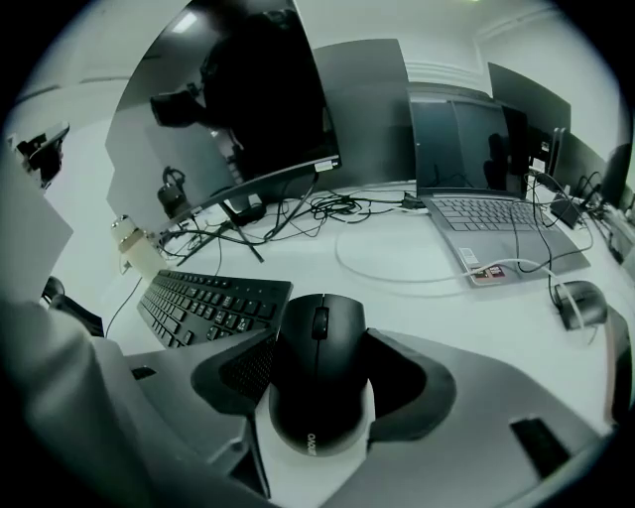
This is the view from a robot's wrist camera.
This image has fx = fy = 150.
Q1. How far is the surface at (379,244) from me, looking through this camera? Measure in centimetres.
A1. 20.6

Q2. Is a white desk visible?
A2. yes

